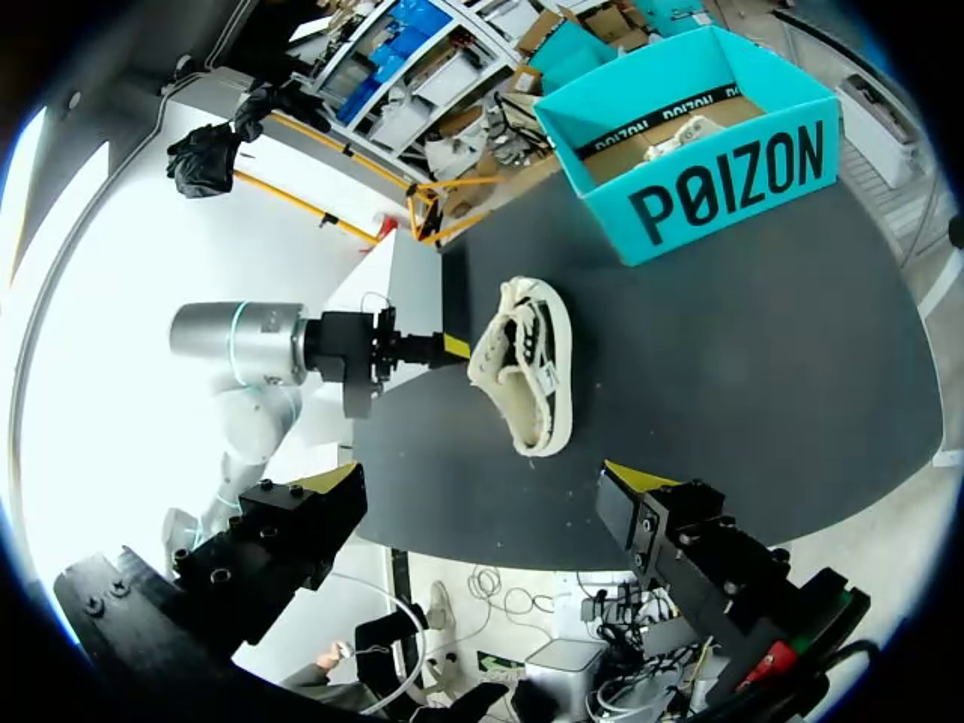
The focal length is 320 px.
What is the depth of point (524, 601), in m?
1.080
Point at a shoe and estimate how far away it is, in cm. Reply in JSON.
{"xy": [440, 616], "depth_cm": 132.5}
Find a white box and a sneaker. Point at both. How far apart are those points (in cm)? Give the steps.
White box: pixel (399, 124), depth ~ 166.6 cm
Sneaker: pixel (520, 362), depth ~ 38.1 cm
Gap across the image ~ 169.7 cm
Depth gap = 166.6 - 38.1 = 128.5 cm
Straight-line distance = sqrt(gap across the image**2 + depth gap**2) = sqrt(169.7**2 + 128.5**2) = 212.9 cm
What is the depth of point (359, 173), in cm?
188.3
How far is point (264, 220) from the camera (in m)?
1.553
